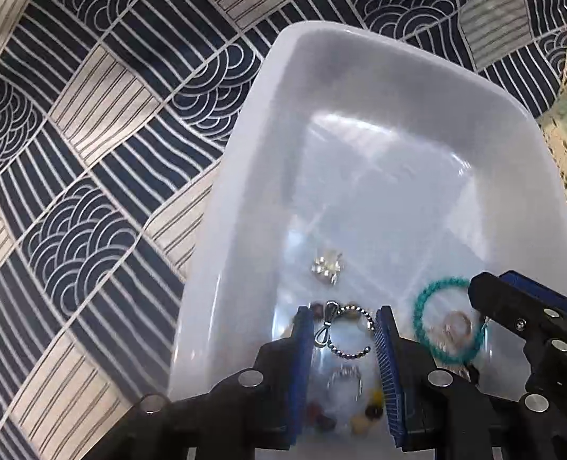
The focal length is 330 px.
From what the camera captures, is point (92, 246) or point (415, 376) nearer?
point (415, 376)

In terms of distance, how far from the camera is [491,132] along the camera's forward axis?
220mm

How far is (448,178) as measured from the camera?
0.779 feet

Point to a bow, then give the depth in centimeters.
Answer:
(348, 332), 17.2 centimeters

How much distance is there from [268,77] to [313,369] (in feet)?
0.509

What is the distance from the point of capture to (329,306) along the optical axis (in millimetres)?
175

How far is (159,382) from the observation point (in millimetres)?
148

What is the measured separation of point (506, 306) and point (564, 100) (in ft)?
0.875

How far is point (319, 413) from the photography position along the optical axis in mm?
151

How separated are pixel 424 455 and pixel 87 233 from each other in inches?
9.49

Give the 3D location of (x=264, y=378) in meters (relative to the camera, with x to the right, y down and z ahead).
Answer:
(-0.006, 0.039, 0.080)

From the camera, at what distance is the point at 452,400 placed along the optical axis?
6.1cm

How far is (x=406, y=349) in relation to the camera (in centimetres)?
8.8

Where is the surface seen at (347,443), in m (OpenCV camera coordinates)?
(0.029, 0.114, 0.144)

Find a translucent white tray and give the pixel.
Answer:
(244,180)

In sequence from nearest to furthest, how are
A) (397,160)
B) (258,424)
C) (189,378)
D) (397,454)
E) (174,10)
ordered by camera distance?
(258,424) → (189,378) → (397,454) → (174,10) → (397,160)

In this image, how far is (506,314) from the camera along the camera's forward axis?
107 millimetres

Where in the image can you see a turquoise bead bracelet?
[418, 324]

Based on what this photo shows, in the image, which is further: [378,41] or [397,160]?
[397,160]

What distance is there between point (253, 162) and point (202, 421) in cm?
9.9
